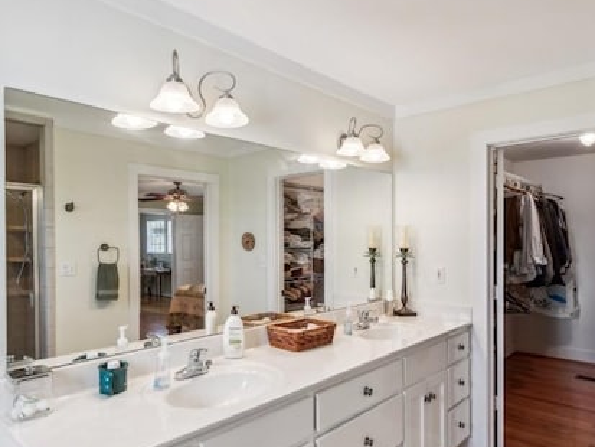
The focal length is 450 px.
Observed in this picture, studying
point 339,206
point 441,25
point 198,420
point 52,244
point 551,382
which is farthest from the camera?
point 551,382

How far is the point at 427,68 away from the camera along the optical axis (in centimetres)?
244

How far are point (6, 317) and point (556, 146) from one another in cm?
451

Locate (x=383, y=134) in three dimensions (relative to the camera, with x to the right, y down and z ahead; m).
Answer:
(0.56, -0.58, 3.01)

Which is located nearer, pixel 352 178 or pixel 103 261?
pixel 103 261

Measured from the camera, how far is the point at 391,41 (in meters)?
2.10

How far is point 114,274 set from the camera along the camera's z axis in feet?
5.48

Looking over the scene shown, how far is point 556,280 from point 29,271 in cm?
457

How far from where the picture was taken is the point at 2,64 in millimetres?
1328

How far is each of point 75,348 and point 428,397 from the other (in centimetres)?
172

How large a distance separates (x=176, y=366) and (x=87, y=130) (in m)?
0.96

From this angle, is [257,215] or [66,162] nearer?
[66,162]

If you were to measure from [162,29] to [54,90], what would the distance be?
0.51m

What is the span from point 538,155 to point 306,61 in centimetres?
344

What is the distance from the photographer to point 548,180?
4.89 metres

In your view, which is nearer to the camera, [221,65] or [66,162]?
[66,162]

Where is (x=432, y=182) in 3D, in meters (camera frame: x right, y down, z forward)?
(0.87, -0.26, 2.94)

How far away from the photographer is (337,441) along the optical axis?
1711mm

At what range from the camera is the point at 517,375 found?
4272 mm

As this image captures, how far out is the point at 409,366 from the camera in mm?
2180

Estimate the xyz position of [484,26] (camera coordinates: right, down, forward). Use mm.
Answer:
(795, -837, 1987)

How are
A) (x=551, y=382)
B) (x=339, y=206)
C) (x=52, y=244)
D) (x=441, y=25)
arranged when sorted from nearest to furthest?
1. (x=52, y=244)
2. (x=441, y=25)
3. (x=339, y=206)
4. (x=551, y=382)

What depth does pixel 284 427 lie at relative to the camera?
149 cm
